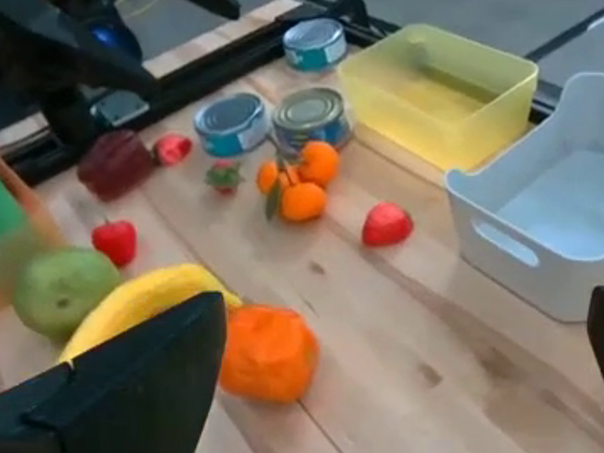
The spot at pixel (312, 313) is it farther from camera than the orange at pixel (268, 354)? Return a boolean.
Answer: true
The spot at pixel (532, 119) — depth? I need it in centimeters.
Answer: 54.1
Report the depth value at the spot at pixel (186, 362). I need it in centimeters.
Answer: 9.2
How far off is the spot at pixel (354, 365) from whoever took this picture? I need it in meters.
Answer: 0.407
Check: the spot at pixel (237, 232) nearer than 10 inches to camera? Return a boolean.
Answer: false
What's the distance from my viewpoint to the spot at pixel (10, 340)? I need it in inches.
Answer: 20.5
